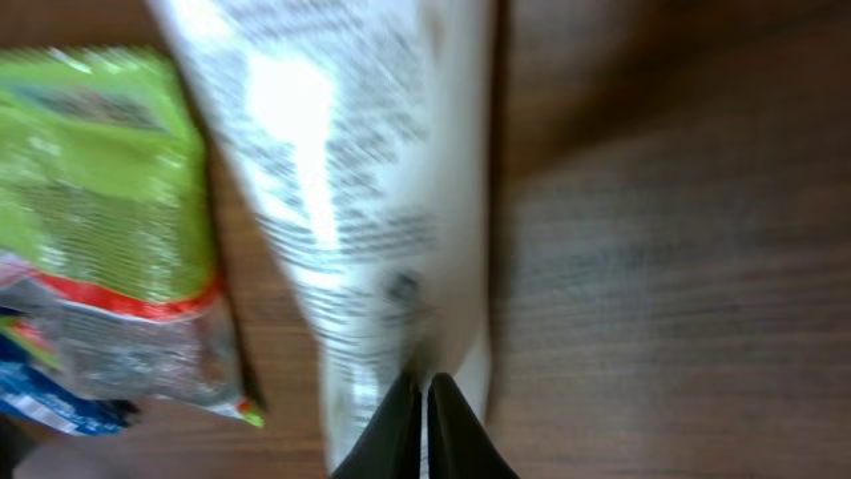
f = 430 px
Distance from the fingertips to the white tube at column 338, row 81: 6.7 centimetres.
